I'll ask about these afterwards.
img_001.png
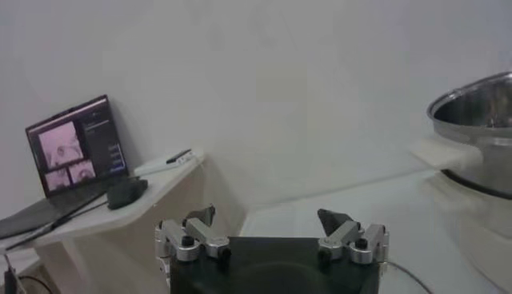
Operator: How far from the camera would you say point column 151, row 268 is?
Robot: Maybe 93.4 cm.
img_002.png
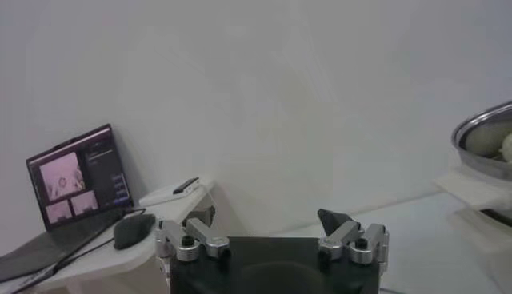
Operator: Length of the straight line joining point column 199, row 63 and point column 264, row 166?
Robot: That's roughly 31.8 cm.
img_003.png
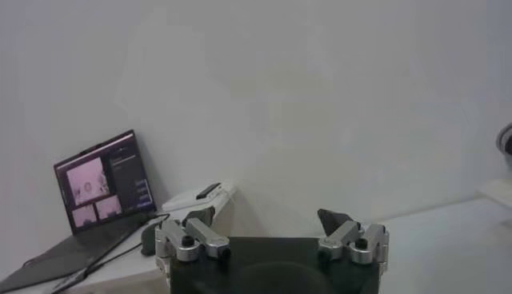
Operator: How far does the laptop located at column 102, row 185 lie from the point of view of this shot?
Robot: That's 83.4 cm.
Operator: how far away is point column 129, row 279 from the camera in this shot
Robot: Around 43.6 cm.
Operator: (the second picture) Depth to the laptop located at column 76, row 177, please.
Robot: It's about 81.6 cm away.
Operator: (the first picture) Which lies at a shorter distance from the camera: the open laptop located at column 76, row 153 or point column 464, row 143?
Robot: It's point column 464, row 143.
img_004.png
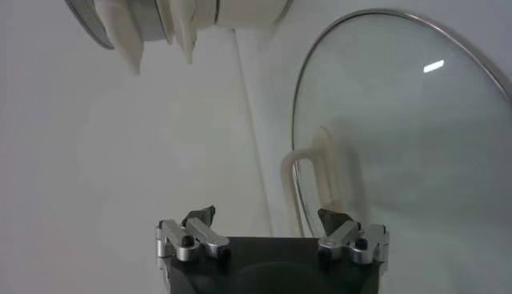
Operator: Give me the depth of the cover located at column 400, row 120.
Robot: The cover located at column 400, row 120 sits about 18.4 cm away.
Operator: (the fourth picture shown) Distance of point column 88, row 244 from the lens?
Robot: Somewhere near 56.0 cm.
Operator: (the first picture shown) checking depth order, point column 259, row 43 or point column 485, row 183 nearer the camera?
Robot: Pretty sure it's point column 485, row 183.
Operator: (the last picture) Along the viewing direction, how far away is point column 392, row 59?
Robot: About 18.0 cm.
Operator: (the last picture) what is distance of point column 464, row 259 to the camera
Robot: About 15.8 cm from the camera.
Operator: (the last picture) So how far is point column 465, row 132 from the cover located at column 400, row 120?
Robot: My estimate is 4.5 cm.
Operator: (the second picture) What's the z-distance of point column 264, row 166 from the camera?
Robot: It's about 70.3 cm away.
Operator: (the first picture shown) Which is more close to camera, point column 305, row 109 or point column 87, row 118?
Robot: Point column 305, row 109.
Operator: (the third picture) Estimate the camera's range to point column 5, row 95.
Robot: The camera is 88.7 cm from point column 5, row 95.
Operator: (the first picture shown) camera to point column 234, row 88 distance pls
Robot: It's roughly 69.8 cm from the lens.
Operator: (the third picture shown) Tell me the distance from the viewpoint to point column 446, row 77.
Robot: 55.9 cm, roughly.
